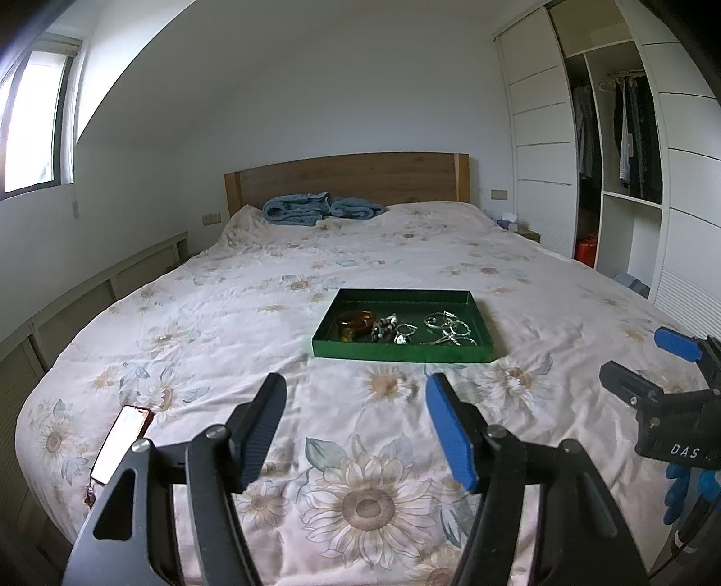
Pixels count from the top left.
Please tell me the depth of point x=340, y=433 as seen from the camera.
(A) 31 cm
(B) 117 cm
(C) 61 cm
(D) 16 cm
A
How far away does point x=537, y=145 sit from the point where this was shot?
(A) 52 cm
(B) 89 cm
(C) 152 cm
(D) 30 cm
C
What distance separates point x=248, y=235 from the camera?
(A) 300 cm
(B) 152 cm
B
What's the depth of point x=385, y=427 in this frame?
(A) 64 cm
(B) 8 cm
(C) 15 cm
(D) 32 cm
D
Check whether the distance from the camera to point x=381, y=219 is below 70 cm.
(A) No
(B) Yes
A
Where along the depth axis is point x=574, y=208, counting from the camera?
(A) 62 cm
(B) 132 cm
B
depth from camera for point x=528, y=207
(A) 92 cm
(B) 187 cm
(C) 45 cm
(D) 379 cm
B
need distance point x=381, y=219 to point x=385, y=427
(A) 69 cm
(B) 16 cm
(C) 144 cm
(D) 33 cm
C
